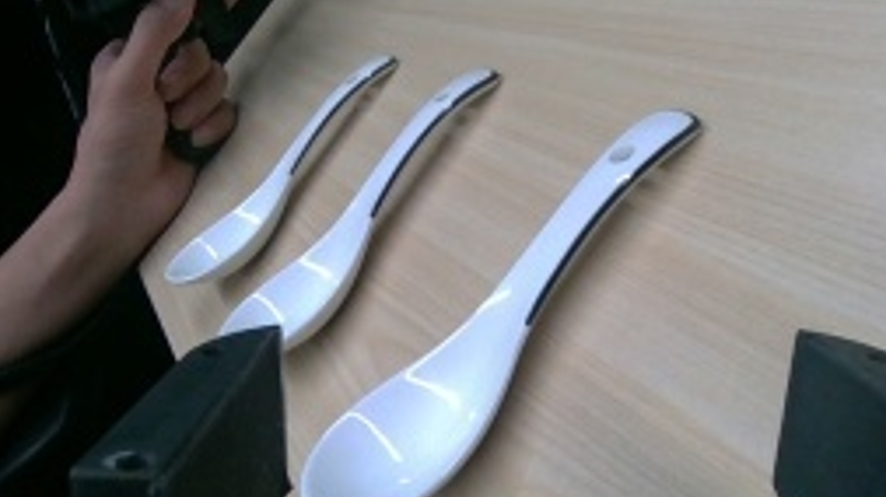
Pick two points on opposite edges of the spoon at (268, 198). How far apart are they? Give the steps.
Physical size ~ 12.7 cm
Edges: (189, 281), (395, 66)
Size in the image = sqrt((395 - 189)**2 + (281 - 66)**2) = 298 px
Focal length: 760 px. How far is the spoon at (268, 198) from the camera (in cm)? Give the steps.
Depth = focal length * physical size / size in the image = 760 * 12.7 / 298 = 32.4 cm
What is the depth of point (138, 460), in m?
0.069
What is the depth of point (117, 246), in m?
0.410
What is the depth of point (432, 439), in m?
0.179
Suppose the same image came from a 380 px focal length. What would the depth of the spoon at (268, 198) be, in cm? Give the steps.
Depth = focal length * physical size / size in the image = 380 * 12.7 / 298 = 16.2 cm
